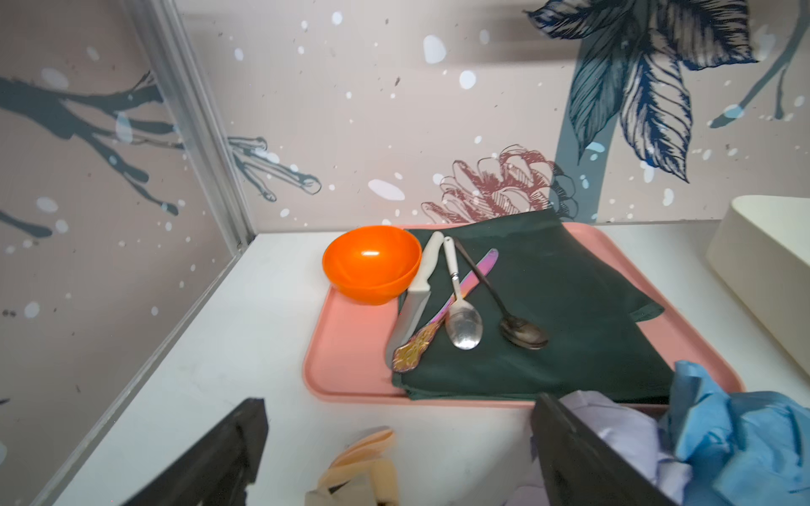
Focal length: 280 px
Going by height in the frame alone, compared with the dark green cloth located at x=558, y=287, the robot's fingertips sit lower.
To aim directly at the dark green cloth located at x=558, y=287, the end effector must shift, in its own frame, down.
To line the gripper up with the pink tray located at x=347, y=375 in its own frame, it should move 5 centimetres to the left and 13 centimetres down.
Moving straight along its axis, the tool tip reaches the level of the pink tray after 13 centimetres.
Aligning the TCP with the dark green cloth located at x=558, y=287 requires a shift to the right.
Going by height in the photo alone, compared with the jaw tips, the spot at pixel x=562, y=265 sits higher.
